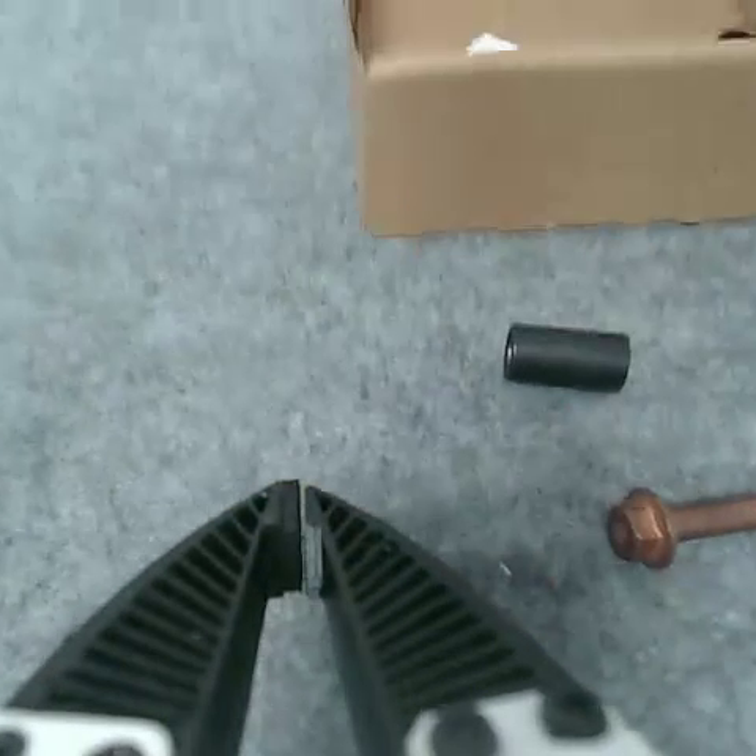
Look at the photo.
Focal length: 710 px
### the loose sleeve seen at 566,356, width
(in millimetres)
approximately 18 millimeters

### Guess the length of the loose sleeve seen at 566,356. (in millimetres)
approximately 36 millimeters

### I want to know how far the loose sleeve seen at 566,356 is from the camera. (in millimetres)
approximately 212 millimeters

